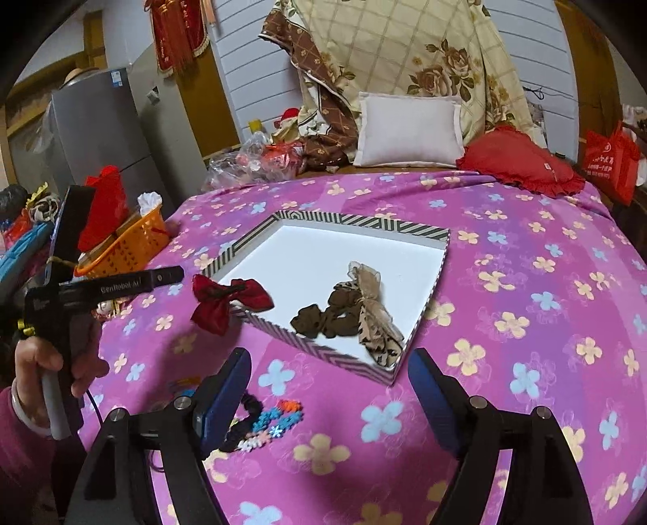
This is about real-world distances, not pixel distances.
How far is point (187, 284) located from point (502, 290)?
51.4cm

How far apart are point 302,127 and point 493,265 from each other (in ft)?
3.104

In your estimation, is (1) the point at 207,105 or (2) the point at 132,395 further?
(1) the point at 207,105

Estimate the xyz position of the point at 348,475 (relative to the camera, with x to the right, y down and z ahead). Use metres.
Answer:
(0.018, 0.151, 0.159)

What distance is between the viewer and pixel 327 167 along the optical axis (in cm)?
87.2

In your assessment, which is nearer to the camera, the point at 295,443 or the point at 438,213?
the point at 295,443

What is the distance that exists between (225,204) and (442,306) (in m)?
0.732

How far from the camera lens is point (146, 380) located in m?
0.268

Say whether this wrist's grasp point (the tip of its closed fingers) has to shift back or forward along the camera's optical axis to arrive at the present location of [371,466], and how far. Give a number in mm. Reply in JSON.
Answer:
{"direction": "forward", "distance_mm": 31}

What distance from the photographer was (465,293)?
0.889ft

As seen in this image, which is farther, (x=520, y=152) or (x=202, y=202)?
(x=202, y=202)

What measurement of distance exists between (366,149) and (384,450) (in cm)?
92.1

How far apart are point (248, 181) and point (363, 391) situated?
91.2cm

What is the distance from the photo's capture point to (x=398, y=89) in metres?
0.753

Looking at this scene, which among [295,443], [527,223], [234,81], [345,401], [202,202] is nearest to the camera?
[295,443]

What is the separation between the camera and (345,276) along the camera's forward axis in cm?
33.8

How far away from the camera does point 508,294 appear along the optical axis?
0.250m

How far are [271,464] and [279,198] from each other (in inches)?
23.91

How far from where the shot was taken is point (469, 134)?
2.340 ft

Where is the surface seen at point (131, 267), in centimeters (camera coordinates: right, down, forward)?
(-52.1, -5.2, 51.9)

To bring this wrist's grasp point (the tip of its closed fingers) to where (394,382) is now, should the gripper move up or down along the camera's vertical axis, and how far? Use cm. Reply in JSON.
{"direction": "down", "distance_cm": 5.2}

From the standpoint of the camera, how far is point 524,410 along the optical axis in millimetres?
150

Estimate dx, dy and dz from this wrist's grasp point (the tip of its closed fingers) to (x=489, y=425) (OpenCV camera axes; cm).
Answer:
(5.1, 0.8, -7.1)

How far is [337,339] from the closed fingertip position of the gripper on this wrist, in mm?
136

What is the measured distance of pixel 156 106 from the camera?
43.03 inches

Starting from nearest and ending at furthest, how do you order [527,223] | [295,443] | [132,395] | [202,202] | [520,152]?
[295,443], [132,395], [527,223], [520,152], [202,202]

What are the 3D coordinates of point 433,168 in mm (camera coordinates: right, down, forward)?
(366, -404, 724)
